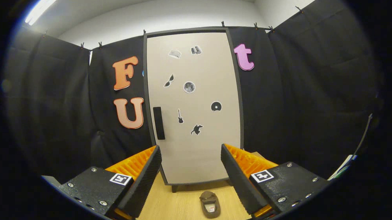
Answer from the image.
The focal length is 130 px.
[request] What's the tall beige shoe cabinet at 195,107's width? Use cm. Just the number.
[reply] 34.9
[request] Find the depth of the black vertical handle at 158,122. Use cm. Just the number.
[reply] 44.6
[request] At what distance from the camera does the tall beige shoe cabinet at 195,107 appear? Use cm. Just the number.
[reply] 47.3
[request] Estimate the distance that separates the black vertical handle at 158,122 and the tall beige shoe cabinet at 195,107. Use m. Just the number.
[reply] 0.148
